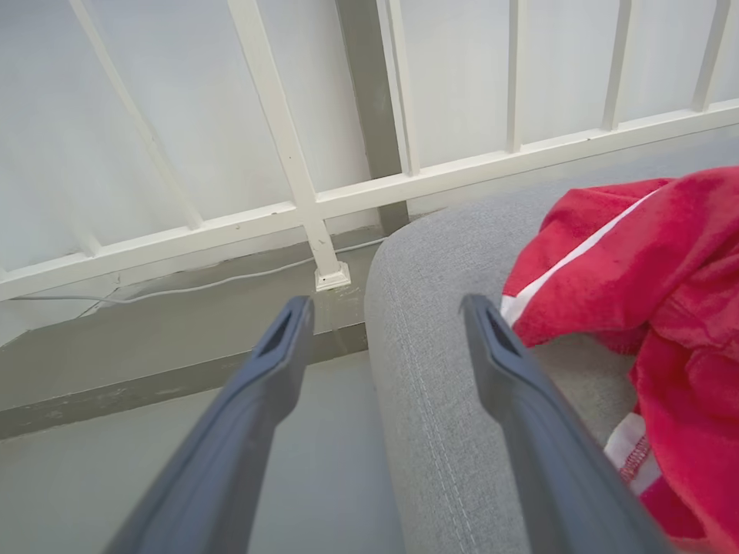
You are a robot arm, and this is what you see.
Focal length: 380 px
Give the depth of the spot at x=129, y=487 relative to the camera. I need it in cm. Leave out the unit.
59.1

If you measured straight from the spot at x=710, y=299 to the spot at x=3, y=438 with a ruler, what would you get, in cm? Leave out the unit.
106.8

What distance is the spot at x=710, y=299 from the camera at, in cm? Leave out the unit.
14.3

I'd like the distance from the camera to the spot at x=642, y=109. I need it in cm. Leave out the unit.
72.2

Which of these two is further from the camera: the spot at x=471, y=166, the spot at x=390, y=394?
spot at x=471, y=166

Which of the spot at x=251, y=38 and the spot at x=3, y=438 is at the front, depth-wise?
spot at x=251, y=38

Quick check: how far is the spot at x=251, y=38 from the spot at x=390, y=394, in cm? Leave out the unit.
51.2

